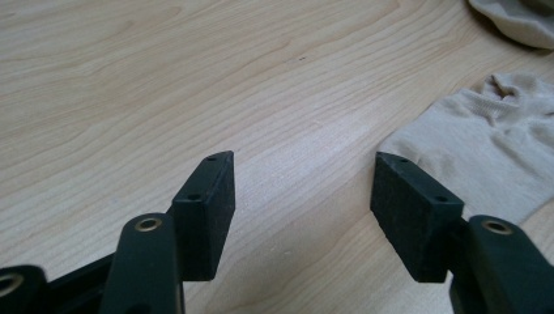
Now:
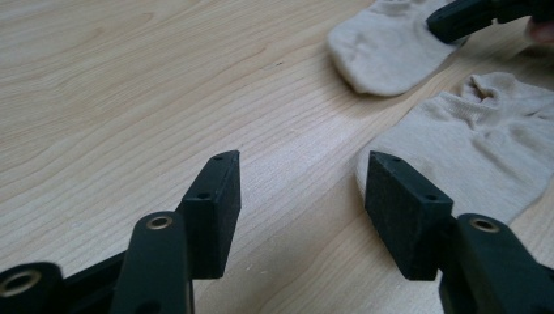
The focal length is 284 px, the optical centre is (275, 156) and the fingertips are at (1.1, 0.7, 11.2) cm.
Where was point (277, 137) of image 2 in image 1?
[301, 128]
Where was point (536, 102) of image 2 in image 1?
out of view
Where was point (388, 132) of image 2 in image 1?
[408, 126]
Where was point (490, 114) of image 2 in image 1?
[510, 112]
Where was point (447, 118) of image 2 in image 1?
[467, 115]
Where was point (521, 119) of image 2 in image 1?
[542, 118]
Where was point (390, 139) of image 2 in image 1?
[410, 132]
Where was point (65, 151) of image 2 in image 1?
[101, 133]
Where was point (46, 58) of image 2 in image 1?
[82, 47]
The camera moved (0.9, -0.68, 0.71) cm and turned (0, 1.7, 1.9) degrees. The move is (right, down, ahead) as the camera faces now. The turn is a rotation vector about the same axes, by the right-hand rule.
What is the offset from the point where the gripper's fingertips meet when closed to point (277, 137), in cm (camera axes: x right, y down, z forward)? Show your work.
Match in image 1: (301, 128)
Lens distortion: small
With the camera's turn undone = (301, 128) rotated by (0, -1.7, -1.9) degrees = (292, 127)
Disparity in x = 292 - 277 = 15 px
Pixels from centre = 292 - 275 = 17 px
Depth = (focal length * move right - pixels from centre * move ahead) / disparity = (284 * 0.9 - 17 * 0.71) / 15 = (255.6 - 12.07) / 15 = 243.53 / 15 = 16.2 cm
Right of the camera = (x - centre x) * depth / focal length = (277 - 275) * 16.2 / 284 = 0.1 cm
Down from the camera = (y - centre y) * depth / focal length = (137 - 156) * 16.2 / 284 = -1.1 cm
Offset = (right, down, depth) - fingertips = (0.1, -1.1, 16.2) - (1.1, 0.7, 11.2) = (-1.0, -1.8, 5.0) cm
Between the fingers? no
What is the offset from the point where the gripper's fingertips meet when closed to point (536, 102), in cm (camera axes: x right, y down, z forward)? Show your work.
Match in image 1: out of view, so can't triangulate
Estimated depth ~ 19.0 cm
Right of the camera = (x - centre x) * depth / focal length = (536 - 275) * 19.0 / 284 = 17.5 cm
Down from the camera = (y - centre y) * depth / focal length = (102 - 156) * 19.0 / 284 = -3.6 cm
Offset = (right, down, depth) - fingertips = (17.5, -3.6, 19.0) - (1.1, 0.7, 11.2) = (16.4, -4.3, 7.8) cm
Between the fingers? no
